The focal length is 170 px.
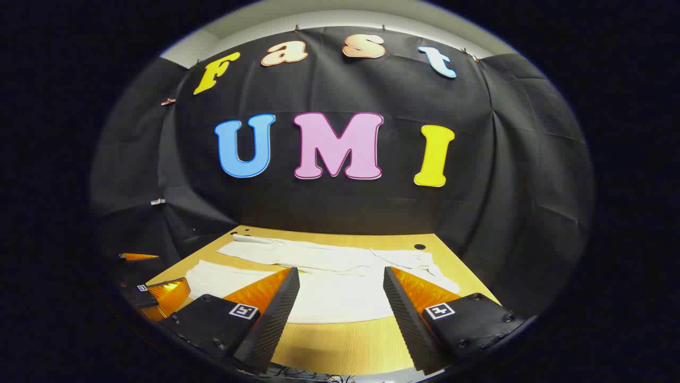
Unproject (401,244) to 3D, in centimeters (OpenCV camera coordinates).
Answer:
(26.4, 24.0, 68.4)

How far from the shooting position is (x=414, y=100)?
0.550 metres

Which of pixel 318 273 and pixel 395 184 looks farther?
pixel 395 184

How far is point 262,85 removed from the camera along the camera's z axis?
0.506 metres

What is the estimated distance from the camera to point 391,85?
0.529 meters

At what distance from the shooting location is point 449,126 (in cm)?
57.8

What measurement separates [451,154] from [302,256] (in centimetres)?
78.0

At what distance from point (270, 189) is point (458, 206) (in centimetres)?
87.7

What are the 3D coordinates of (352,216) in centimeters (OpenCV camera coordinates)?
(5.0, 9.9, 72.3)

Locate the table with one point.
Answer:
(340, 346)

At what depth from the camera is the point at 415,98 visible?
546mm

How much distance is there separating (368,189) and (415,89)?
0.537 metres

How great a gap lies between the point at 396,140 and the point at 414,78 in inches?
13.60

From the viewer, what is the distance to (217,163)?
60.3 centimetres

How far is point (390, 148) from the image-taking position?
0.622 m

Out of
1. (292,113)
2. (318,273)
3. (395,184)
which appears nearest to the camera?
(318,273)

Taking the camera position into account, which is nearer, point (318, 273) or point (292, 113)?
point (318, 273)

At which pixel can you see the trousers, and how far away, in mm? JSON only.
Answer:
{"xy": [319, 258], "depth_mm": 569}

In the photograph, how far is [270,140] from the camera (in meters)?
0.592
